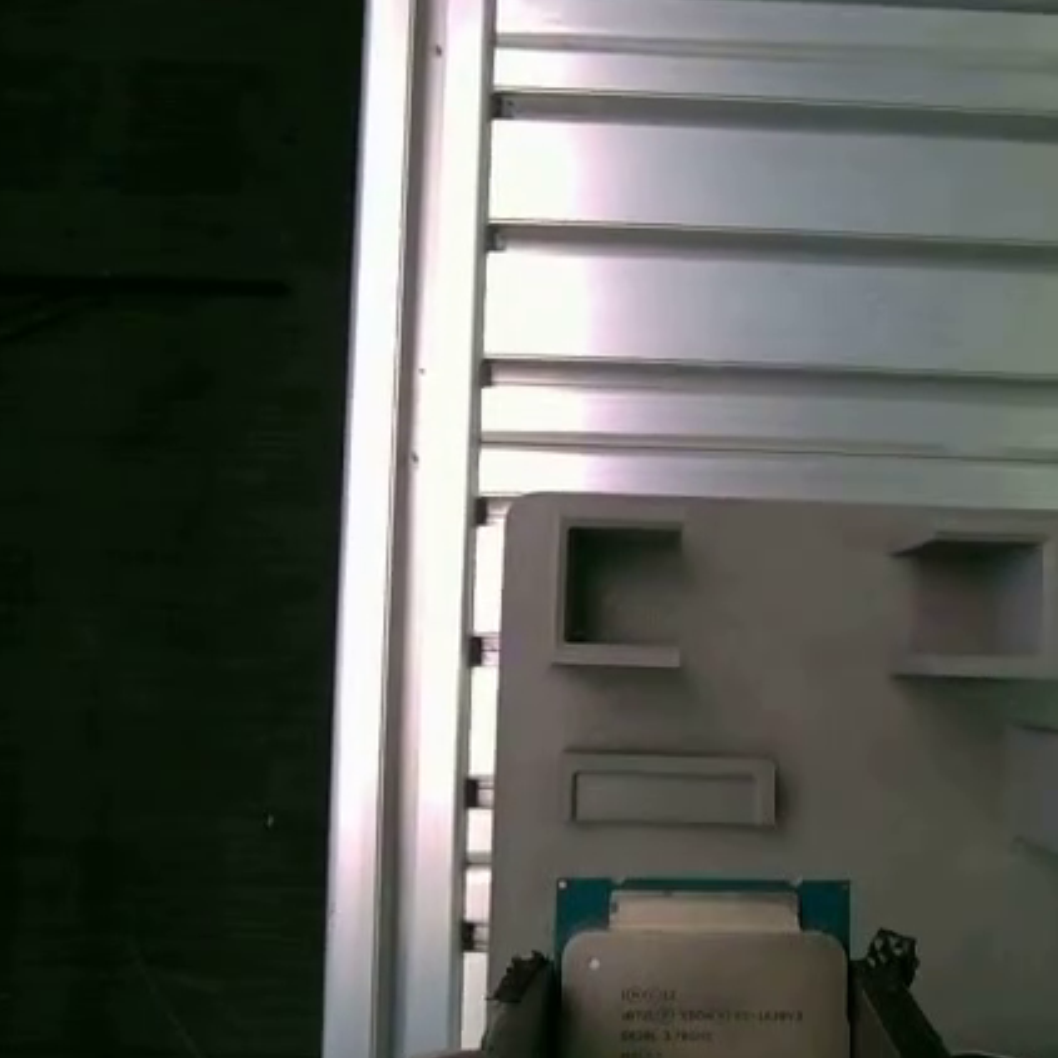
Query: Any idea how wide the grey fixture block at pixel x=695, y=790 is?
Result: 1.8 centimeters
